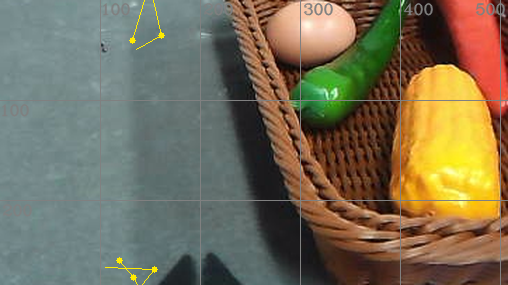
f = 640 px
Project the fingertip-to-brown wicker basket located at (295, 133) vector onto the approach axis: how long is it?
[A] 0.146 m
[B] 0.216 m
[A]
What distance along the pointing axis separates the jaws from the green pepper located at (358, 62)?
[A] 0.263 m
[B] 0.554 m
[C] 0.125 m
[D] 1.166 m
[A]
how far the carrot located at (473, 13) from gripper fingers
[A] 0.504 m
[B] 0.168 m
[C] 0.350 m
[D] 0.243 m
[C]
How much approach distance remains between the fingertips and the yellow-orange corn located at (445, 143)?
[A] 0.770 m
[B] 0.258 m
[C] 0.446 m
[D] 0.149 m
[D]
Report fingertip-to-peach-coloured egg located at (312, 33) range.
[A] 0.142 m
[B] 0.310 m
[B]
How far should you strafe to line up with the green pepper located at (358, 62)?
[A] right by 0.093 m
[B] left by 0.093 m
[A]
